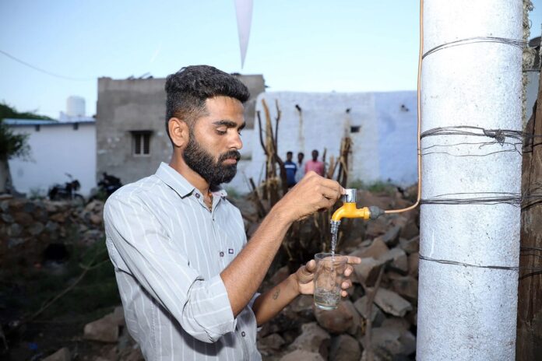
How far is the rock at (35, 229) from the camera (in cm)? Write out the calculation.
Opposite edges: (29, 233), (43, 224)
Real size ≈ 31.4 cm
Apparent size = √((43 - 29)² + (233 - 224)²) = 17 px
Focal length ≈ 420 px
Depth = focal length × real size / apparent size = 420 × 31.4 / 17 = 775.8 cm
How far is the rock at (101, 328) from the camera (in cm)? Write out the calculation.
Opposite edges: (83, 329), (119, 329)
Real size ≈ 37.3 cm
Apparent size = 119 - 83 = 36 px
Depth = focal length × real size / apparent size = 420 × 37.3 / 36 = 435.2 cm
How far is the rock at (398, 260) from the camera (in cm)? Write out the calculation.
Opposite edges: (398, 247), (398, 272)
Real size ≈ 26.3 cm
Apparent size = 272 - 247 = 25 px
Depth = focal length × real size / apparent size = 420 × 26.3 / 25 = 441.8 cm
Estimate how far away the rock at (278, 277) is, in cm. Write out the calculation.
Opposite edges: (270, 282), (288, 269)
Real size ≈ 25.9 cm
Apparent size = √((288 - 270)² + (282 - 269)²) = 22 px
Depth = focal length × real size / apparent size = 420 × 25.9 / 22 = 494.5 cm
